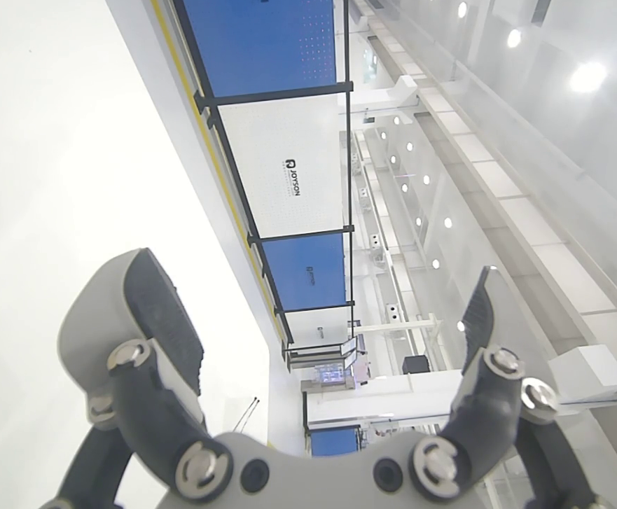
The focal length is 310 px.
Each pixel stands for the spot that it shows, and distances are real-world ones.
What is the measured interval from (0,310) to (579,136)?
16.652ft

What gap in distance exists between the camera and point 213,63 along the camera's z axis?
5.553 ft

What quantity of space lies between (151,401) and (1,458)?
0.695 ft

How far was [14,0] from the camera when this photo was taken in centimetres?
20.2

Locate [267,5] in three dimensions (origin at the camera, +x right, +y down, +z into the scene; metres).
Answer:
(-0.202, -1.235, 1.481)

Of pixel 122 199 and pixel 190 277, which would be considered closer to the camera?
pixel 122 199

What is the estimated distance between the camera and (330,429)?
12.160ft

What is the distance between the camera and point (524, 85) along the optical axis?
4160 millimetres

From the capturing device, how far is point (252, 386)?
80.1cm

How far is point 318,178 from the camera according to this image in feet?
6.905

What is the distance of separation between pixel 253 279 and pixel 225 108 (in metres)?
1.382

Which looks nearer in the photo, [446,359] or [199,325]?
[199,325]

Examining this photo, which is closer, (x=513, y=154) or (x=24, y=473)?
(x=24, y=473)

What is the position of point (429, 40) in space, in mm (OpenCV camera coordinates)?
(2432, -4289, 5914)

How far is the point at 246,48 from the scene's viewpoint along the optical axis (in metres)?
1.621

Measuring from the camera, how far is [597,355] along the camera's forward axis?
10.229 ft

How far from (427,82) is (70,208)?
22.861ft
